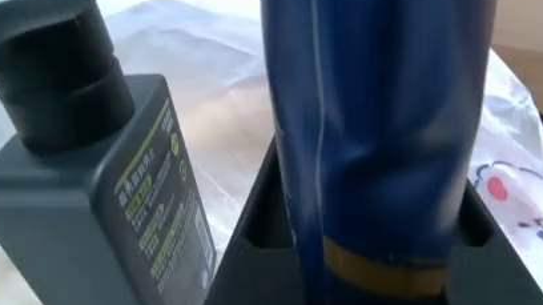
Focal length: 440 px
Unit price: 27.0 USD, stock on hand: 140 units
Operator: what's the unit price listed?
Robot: The unit price is 27.0 USD.
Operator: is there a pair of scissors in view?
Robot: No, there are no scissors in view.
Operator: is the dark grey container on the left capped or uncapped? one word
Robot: Capped
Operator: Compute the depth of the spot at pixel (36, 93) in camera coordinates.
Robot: 11.3 cm
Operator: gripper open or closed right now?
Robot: The jaws are apart, with the blue item between them.
